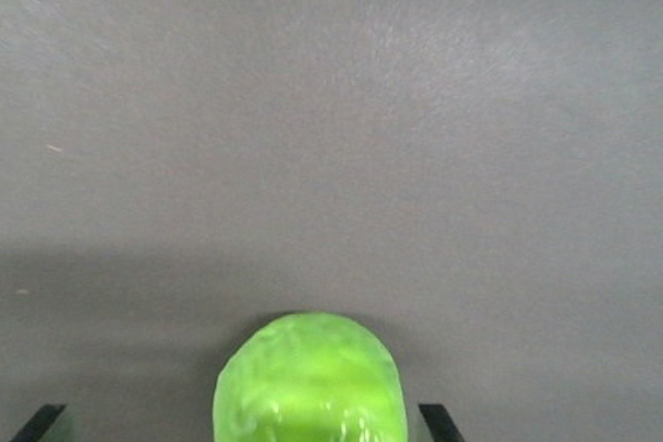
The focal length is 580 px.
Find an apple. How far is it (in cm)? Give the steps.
Location: (311, 429)
Edge pixels: (213, 436), (407, 424)
Apparent size = sqrt((407 - 213)^2 + (436 - 424)^2) = 194 px
Actual size ≈ 6.5 cm
Depth = focal length * actual size / apparent size = 580 * 6.5 / 194 = 19.4 cm
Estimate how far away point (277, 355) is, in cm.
19.9
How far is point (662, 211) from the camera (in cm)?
24.7
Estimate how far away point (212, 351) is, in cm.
25.2
